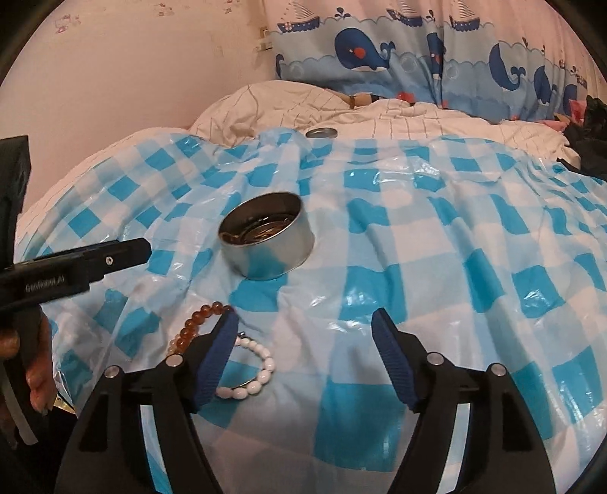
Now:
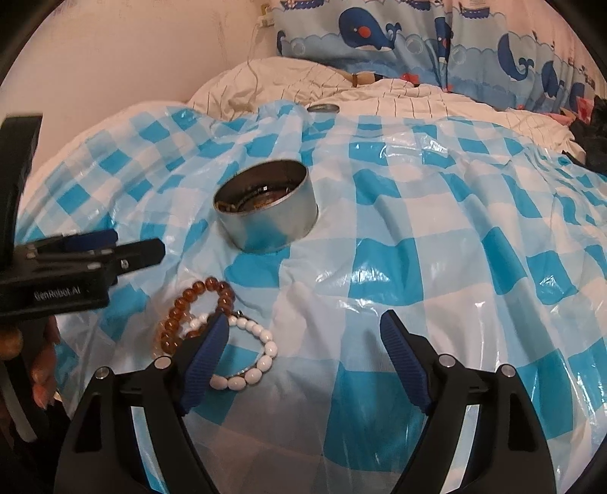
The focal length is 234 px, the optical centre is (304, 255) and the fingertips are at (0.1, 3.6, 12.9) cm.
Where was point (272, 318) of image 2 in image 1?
[271, 338]
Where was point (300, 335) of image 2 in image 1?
[295, 353]
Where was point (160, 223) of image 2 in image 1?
[168, 249]
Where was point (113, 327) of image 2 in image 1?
[128, 345]
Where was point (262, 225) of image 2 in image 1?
[263, 255]
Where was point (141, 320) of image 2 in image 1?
[154, 339]
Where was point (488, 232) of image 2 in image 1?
[471, 254]
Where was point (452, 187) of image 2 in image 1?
[440, 210]
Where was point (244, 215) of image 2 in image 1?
[246, 246]
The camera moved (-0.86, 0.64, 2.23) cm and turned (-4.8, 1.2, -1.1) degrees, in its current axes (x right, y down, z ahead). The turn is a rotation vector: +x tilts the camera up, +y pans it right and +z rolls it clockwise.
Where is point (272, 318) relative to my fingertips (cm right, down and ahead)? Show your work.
Match in image 1: (271, 338)
Lens distortion: small
Without the rotation = (271, 338) rotated by (4.8, -1.2, 1.1) degrees = (266, 316)
Disparity in x = 266 − 272 = -6 px, too small to triangulate
Depth ≈ 15.5 cm
Right of the camera ≈ -2.2 cm
Down from the camera ≈ 4.3 cm
From the fingertips = (right, down, depth) − fingertips = (-2.2, 4.3, 15.5) − (0.1, 3.6, 12.9) = (-2.3, 0.7, 2.6) cm
Between the fingers? no
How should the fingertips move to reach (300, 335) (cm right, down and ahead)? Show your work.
Match in image 1: (295, 353)
Lens distortion: too large to triangulate
Depth ≈ 13.5 cm
Right of the camera ≈ -0.3 cm
Down from the camera ≈ 4.8 cm
From the fingertips = (right, down, depth) − fingertips = (-0.3, 4.8, 13.5) − (0.1, 3.6, 12.9) = (-0.4, 1.2, 0.6) cm
Between the fingers? maybe
